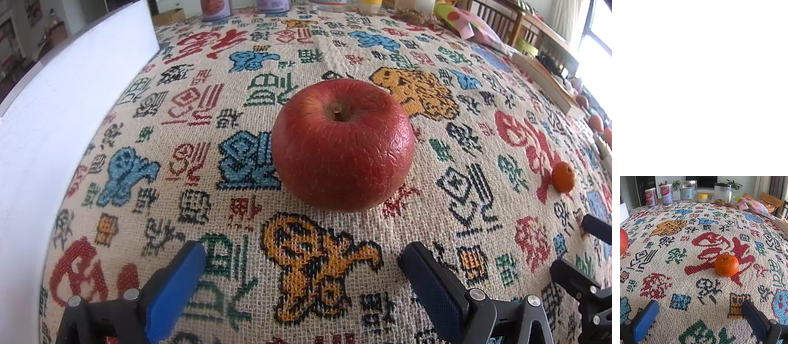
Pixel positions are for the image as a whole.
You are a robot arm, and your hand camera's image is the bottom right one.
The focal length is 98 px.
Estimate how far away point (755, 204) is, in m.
0.315
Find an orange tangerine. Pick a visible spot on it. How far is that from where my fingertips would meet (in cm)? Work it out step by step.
Where the fingertips would meet: pixel (700, 299), depth ≈ 12.9 cm
Orange tangerine: pixel (727, 265), depth ≈ 12.0 cm
Forward = object depth - fingertip depth = 12.0 - 12.9 = -0.9 cm
Right of the fingertips ≈ 3.4 cm
Down from the fingertips ≈ -4.5 cm
Total distance = sqrt(forward^2 + right^2 + down^2) = sqrt((-0.9)^2 + 3.4^2 + (-4.5)^2) = 5.7 cm
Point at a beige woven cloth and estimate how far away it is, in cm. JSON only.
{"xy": [698, 239], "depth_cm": 19.2}
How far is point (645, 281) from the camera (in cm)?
13.1
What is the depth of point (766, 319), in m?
0.062
